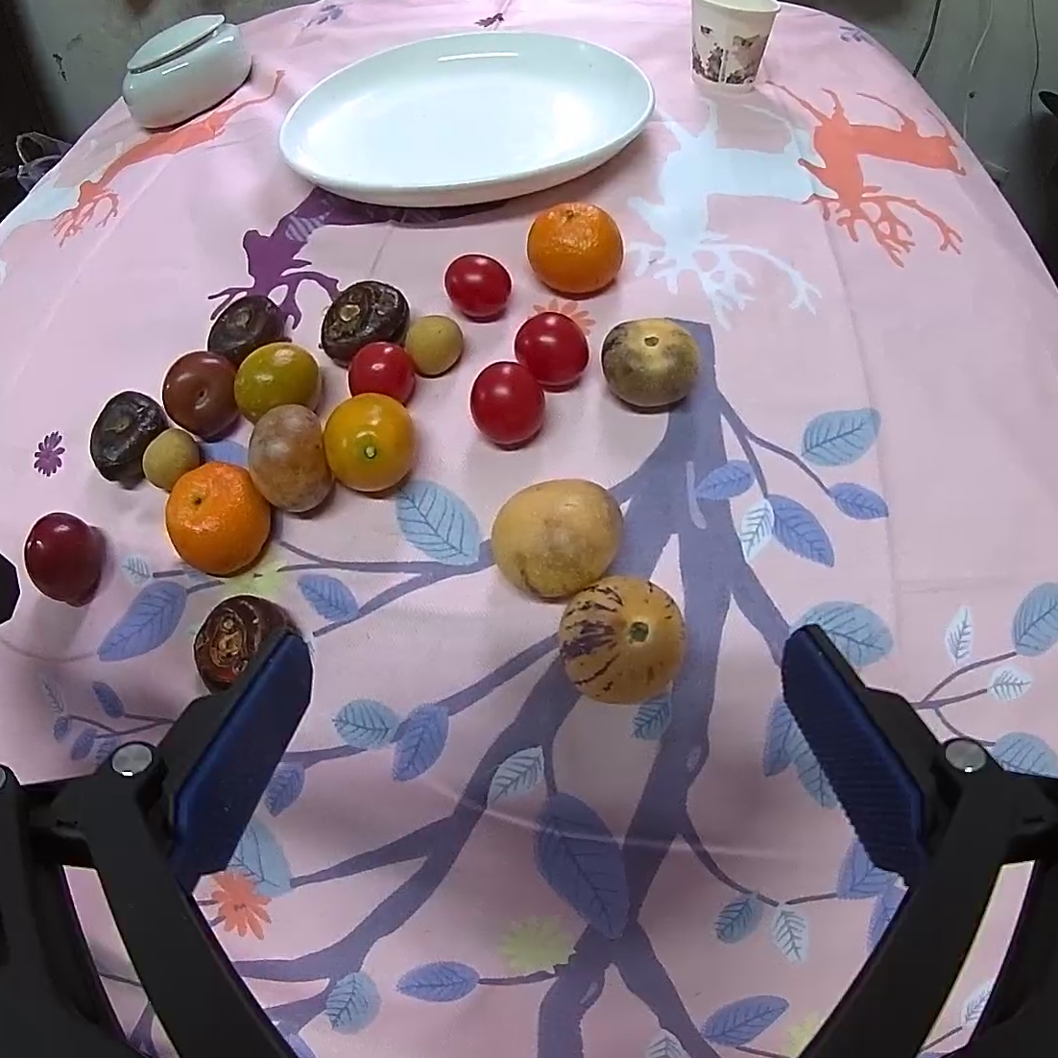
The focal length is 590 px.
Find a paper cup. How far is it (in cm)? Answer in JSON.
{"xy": [733, 36], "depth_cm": 34.4}
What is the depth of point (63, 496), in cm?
23.6
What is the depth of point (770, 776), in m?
0.179
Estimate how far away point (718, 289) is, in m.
0.286
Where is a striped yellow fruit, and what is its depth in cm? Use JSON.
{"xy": [621, 639], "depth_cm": 17.5}
